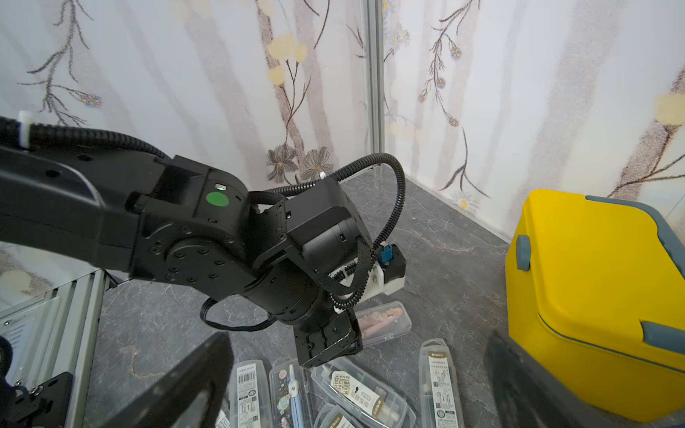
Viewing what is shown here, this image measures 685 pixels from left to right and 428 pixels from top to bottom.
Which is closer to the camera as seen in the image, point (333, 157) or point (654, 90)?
point (654, 90)

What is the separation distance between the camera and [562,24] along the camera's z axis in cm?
33.9

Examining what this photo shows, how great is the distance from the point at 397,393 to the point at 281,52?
2.056 ft

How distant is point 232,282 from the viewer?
0.633 feet

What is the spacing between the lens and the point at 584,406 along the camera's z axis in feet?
0.20

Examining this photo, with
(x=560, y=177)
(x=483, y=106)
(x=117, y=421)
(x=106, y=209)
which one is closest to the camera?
(x=117, y=421)

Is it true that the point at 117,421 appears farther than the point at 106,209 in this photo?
No

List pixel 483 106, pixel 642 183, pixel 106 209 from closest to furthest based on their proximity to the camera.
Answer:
pixel 106 209 < pixel 642 183 < pixel 483 106

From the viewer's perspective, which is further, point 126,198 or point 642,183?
point 642,183

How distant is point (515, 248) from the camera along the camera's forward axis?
397mm

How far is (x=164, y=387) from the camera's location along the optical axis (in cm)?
7.6

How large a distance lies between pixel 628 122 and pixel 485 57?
23.0cm

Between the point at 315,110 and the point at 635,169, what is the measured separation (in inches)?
23.86

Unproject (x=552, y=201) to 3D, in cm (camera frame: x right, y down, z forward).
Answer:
(30.6, -1.7, 35.8)

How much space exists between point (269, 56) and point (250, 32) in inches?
2.06

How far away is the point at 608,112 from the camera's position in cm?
33.5

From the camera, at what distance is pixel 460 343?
0.39m

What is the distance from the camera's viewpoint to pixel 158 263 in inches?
6.81

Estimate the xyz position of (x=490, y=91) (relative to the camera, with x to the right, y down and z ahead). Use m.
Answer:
(0.279, -0.214, 0.459)

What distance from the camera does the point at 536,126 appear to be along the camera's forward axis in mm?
416

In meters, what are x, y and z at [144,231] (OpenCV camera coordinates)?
(-0.118, 0.009, 0.158)

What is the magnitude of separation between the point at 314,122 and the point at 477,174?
417 mm

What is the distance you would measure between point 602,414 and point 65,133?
0.56 m
